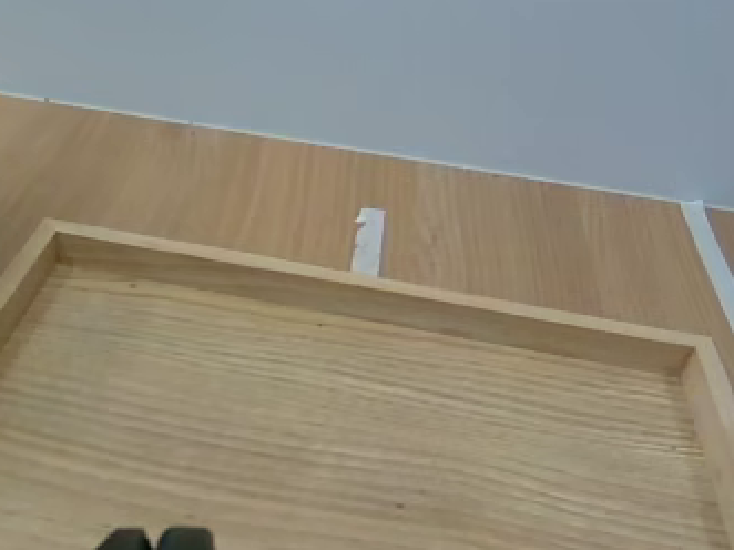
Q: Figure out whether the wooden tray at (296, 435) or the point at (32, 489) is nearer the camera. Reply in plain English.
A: That would be the point at (32, 489).
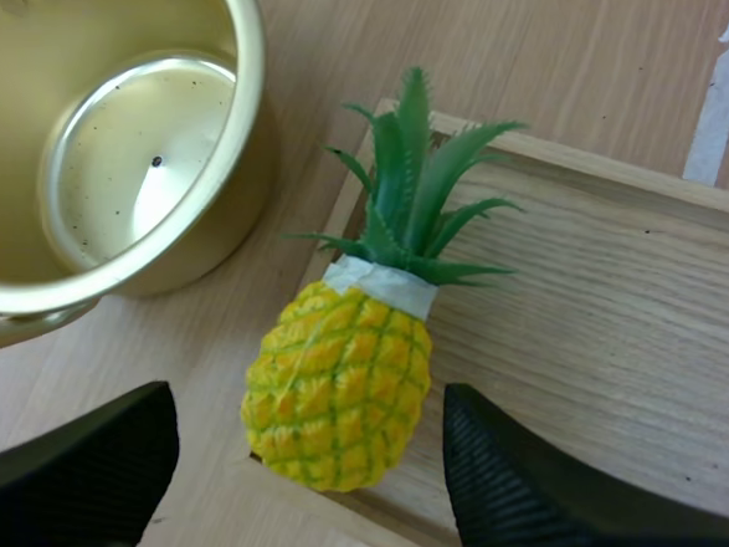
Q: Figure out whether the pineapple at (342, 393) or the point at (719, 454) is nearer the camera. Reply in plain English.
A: That would be the pineapple at (342, 393).
